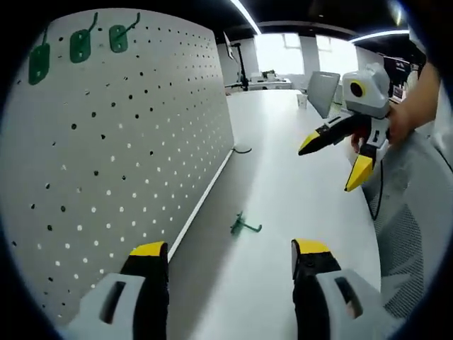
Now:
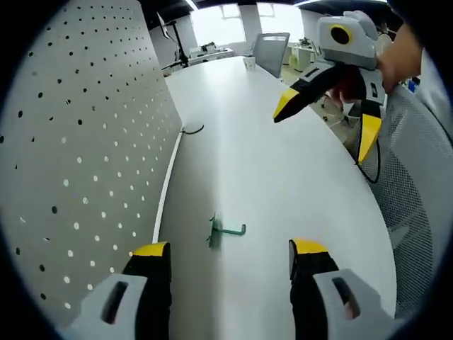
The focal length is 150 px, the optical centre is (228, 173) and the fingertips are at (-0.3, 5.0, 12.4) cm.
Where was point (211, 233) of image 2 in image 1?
[235, 223]
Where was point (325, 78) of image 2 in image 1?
[342, 125]
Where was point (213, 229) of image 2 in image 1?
[237, 221]
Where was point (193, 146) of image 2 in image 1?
[239, 163]
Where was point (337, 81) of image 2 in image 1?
[354, 128]
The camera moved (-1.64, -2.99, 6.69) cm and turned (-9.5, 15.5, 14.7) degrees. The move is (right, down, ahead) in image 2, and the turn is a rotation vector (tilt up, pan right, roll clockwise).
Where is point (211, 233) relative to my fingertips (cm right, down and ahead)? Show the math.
In image 1: (235, 223)
Lens distortion: small
Without the rotation = (235, 223) rotated by (9.5, -15.5, -14.7) degrees = (204, 199)
Parallax in y = 199 − 233 = -34 px
Pixels from centre = 199 − 173 = 26 px
Depth = (focal length × move down − pixels from centre × move ahead) ÷ parallax = (150 × (-2.99) − 26 × 6.69) ÷ (-34) = (-448.5 − 173.94) ÷ (-34) = -622.44 ÷ (-34) = 18.3 cm
Right of the camera ≈ -2.1 cm
Down from the camera ≈ 7.8 cm
Offset = (right, down, depth) − fingertips = (-2.1, 7.8, 18.3) − (-0.3, 5.0, 12.4) = (-1.8, 2.8, 5.9) cm
Between the fingers? no
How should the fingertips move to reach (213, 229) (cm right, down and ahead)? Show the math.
In image 1: (237, 221)
Lens distortion: small
Without the rotation = (237, 221) rotated by (9.5, -15.5, -14.7) degrees = (205, 197)
Parallax in y = 197 − 229 = -32 px
Pixels from centre = 197 − 173 = 24 px
Depth = (focal length × move down − pixels from centre × move ahead) ÷ parallax = (150 × (-2.99) − 24 × 6.69) ÷ (-32) = (-448.5 − 160.56) ÷ (-32) = -609.06 ÷ (-32) = 19.0 cm
Right of the camera ≈ -2.0 cm
Down from the camera ≈ 7.5 cm
Offset = (right, down, depth) − fingertips = (-2.0, 7.5, 19.0) − (-0.3, 5.0, 12.4) = (-1.7, 2.5, 6.6) cm
Between the fingers? no
